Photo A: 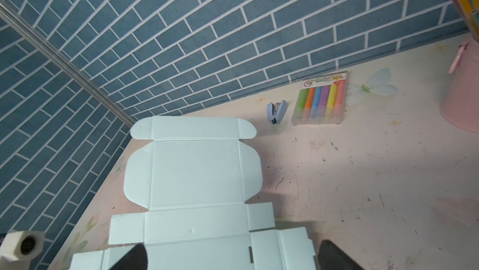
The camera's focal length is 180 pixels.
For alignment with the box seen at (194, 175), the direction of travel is left.
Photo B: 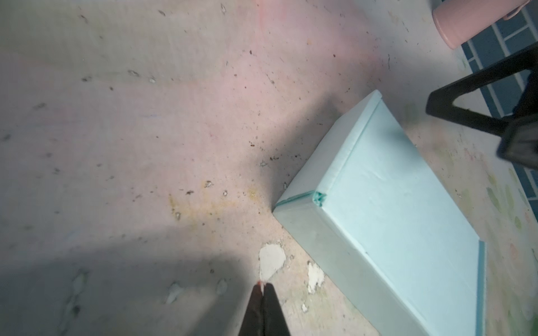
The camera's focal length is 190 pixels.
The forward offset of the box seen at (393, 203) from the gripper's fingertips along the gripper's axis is 35 millimeters.
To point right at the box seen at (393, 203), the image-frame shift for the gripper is up.
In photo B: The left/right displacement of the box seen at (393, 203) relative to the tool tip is 81 millimeters right.
